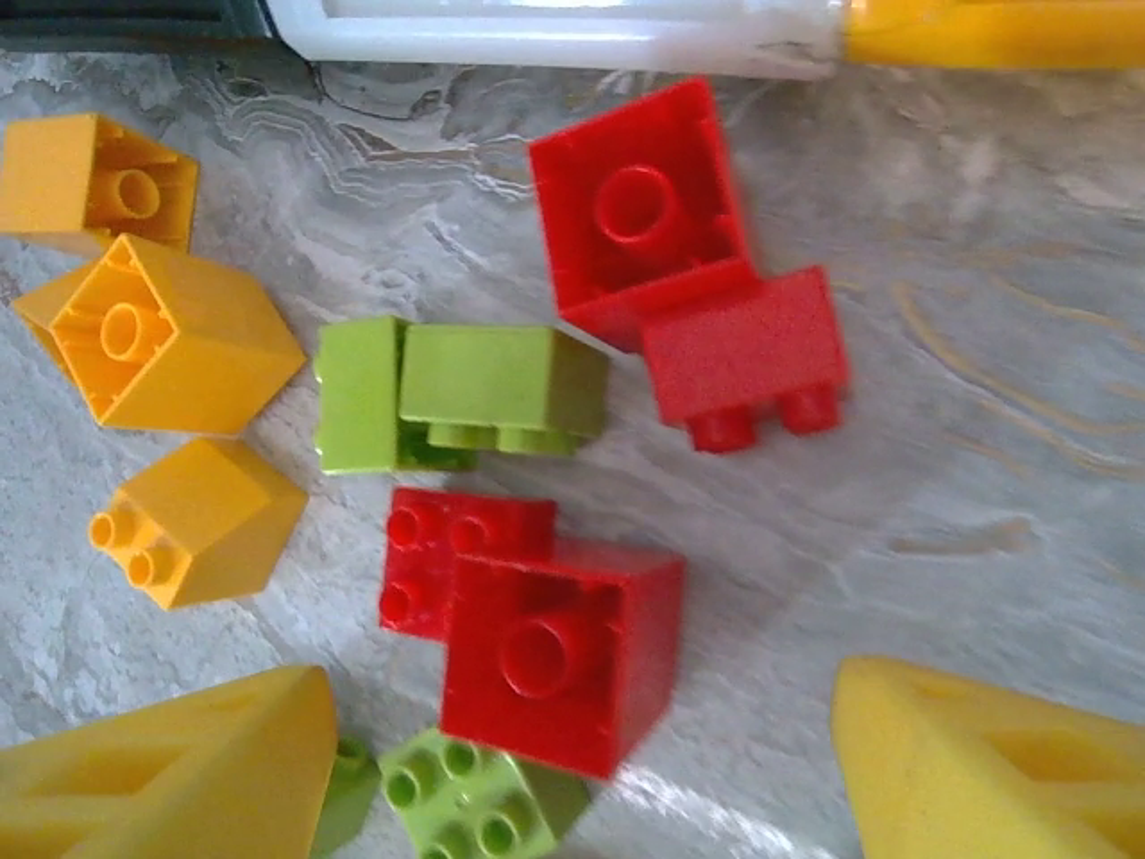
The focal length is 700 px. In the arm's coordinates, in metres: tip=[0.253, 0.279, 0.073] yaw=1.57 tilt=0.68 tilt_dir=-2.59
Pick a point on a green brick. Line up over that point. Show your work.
Green brick: pixel (467, 800)
Going straight down, the gripper lands at: (634, 664)
Offset right in the image ≈ -0.042 m
Offset up in the image ≈ -0.032 m
Image right, in the arm's axes = (cos(yaw), sin(yaw)) = (cos(1.57), sin(1.57)) = (0.001, 1.000)
Image up, in the arm's axes = (-sin(yaw), cos(yaw)) = (-1.000, 0.001)
Move = offset right · image right + offset up · image up = -0.042 · (0.001, 1.000) + (-0.032) · (-1.000, 0.001) = (0.032, -0.042) m
Target = tip + move = (0.253, 0.279) + (0.032, -0.042) = (0.285, 0.237) m
Length of the move = √(0.032² + (-0.042)²) = 0.053 m
Lined up before moving (within 0.02 m)? 0.053 ≥ 0.02, so no
